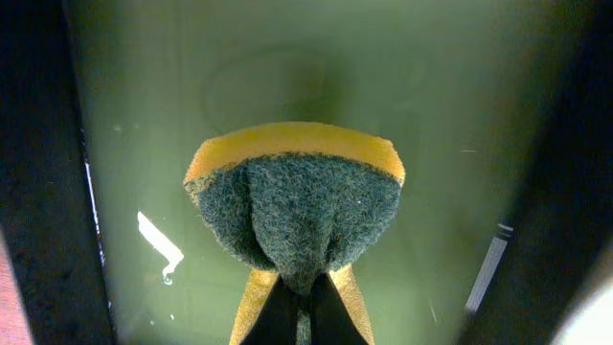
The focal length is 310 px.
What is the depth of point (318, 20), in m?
0.104
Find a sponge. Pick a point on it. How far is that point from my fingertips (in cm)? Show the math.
Where the fingertips would meet: at (304, 283), depth ≈ 9.5 cm
Sponge: at (292, 183), depth ≈ 8.0 cm
Ahead = object depth - fingertip depth = 8.0 - 9.5 = -1.5 cm
Right of the fingertips ≈ -0.3 cm
Down from the fingertips ≈ -3.1 cm
Distance = √(ahead² + right² + down²) = √((-1.5)² + (-0.3)² + (-3.1)²) = 3.5 cm
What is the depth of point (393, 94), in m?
0.109
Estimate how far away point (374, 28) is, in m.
0.102
